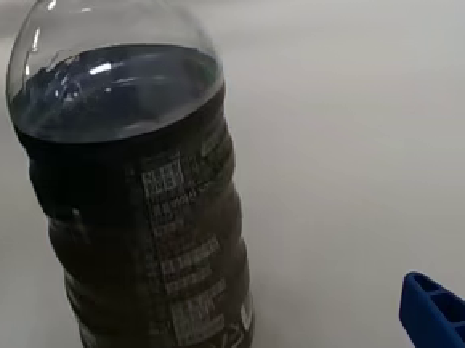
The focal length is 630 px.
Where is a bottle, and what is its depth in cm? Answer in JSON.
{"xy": [135, 182], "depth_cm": 18.3}
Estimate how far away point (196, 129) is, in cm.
18.6
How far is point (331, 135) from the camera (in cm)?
38.1
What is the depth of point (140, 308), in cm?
20.6
